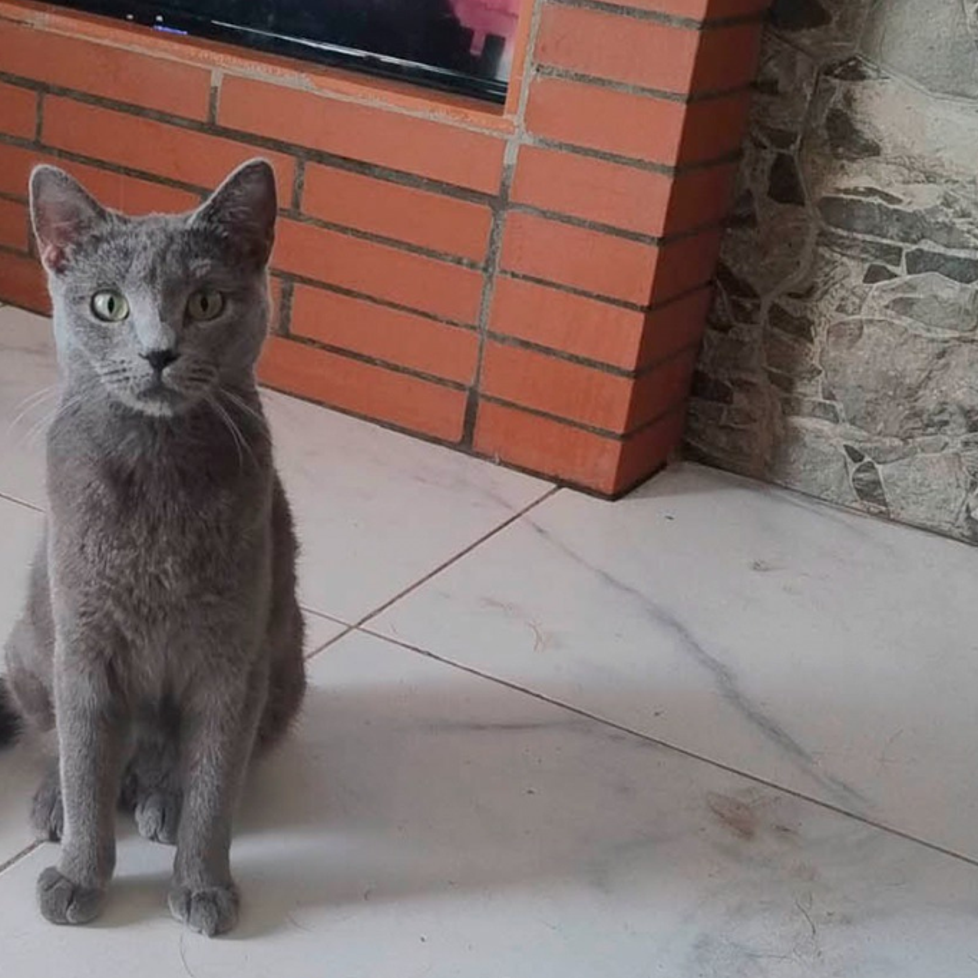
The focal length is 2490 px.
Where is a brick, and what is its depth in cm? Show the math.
Pixel: (362, 132)
Endpoints: (218, 98), (504, 167)
Size in the image = sqrt((504 - 218)^2 + (167 - 98)^2) = 294 px
True size ≈ 22.6 cm
Distance = focal length * true size / size in the image = 2490 * 22.6 / 294 = 191.4 cm
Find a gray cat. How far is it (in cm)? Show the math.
Pixel: (134, 567)
Endpoints: (58, 918), (244, 168)
Size in the image = sqrt((244 - 58)^2 + (918 - 168)^2) = 773 px
True size ≈ 42.9 cm
Distance = focal length * true size / size in the image = 2490 * 42.9 / 773 = 138.2 cm
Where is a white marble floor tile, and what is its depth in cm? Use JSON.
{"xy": [321, 455], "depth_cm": 192.1}
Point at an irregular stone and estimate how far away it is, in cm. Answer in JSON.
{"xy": [924, 379], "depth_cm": 185.7}
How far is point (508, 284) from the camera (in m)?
1.89
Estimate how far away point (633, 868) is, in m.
1.48
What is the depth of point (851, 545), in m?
1.85
